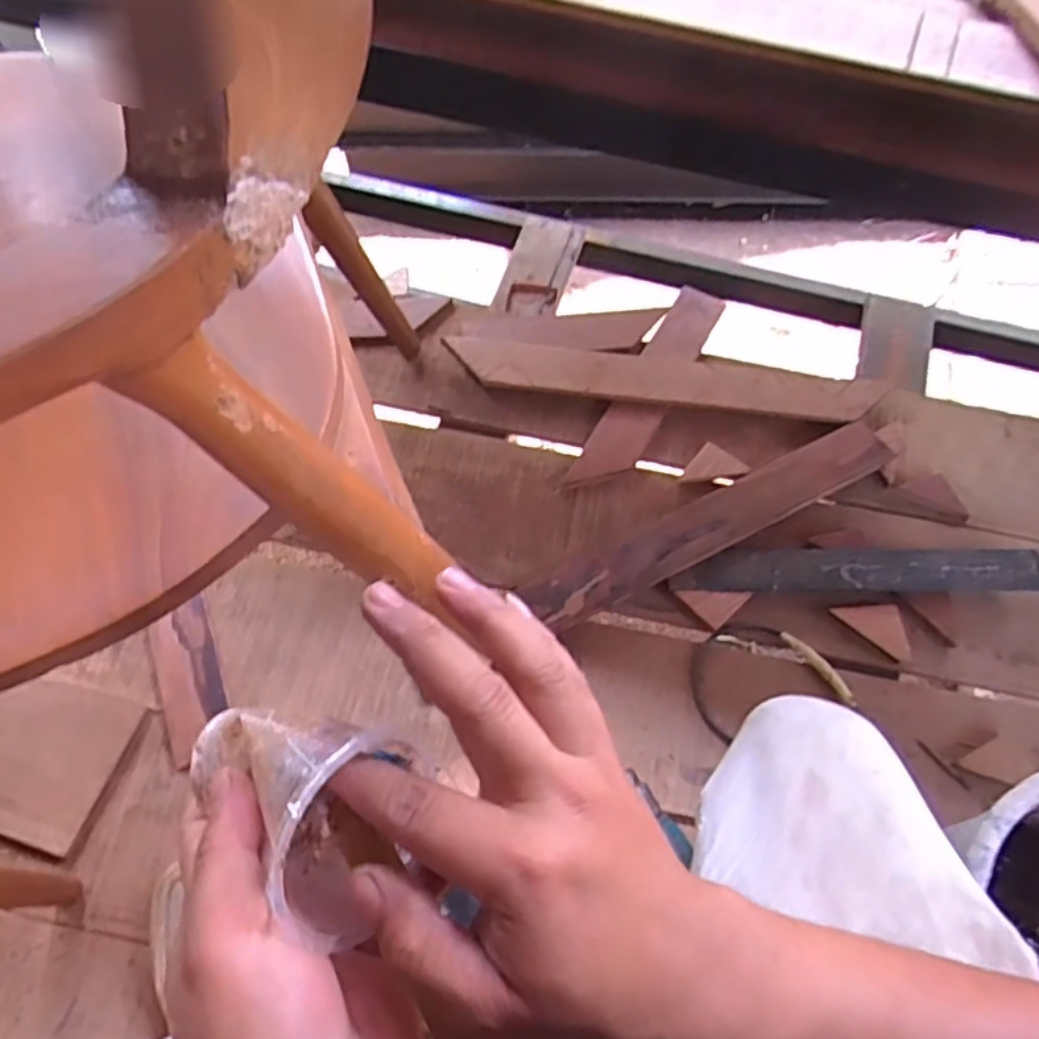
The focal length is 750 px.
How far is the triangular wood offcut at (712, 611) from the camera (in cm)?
84.4
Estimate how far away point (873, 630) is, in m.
0.84
